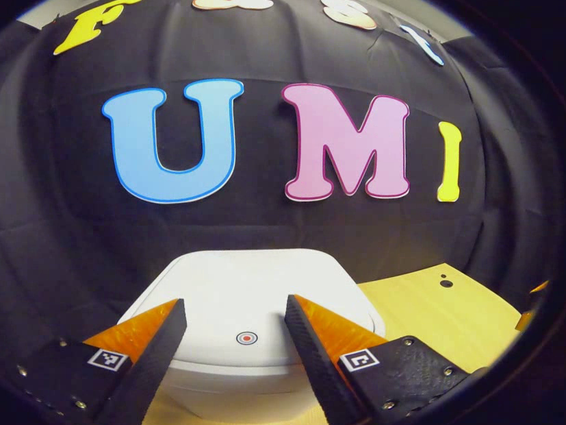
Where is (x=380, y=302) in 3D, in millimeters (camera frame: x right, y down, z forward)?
(304, 291, 554)

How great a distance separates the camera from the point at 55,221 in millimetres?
373

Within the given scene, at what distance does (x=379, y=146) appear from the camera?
0.504 m

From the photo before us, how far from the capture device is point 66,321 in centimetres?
36.9

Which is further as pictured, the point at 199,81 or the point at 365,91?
the point at 365,91

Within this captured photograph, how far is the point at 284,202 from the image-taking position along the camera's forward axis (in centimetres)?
51.0

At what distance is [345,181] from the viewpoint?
0.518 meters

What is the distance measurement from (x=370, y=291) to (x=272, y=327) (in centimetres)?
57.5

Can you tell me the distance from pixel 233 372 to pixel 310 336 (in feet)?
0.188

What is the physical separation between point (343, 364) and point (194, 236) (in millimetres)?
491

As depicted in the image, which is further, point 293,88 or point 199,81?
point 293,88

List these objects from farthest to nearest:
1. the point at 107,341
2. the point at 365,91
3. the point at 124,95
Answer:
the point at 365,91
the point at 124,95
the point at 107,341

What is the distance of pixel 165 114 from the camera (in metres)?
0.388

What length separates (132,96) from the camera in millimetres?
347

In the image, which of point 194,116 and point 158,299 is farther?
point 194,116

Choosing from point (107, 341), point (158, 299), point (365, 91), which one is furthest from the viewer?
point (365, 91)

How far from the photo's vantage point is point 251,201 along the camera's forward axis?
494 mm

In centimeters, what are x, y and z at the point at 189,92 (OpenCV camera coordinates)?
(-18.9, -30.7, 38.4)

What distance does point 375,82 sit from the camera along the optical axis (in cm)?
46.0

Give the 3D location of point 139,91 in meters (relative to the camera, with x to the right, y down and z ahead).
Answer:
(-0.305, -0.324, 0.349)

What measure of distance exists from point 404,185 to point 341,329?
56.8 cm

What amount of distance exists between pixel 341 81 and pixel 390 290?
26.94 inches

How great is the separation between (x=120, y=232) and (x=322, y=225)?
0.524 metres
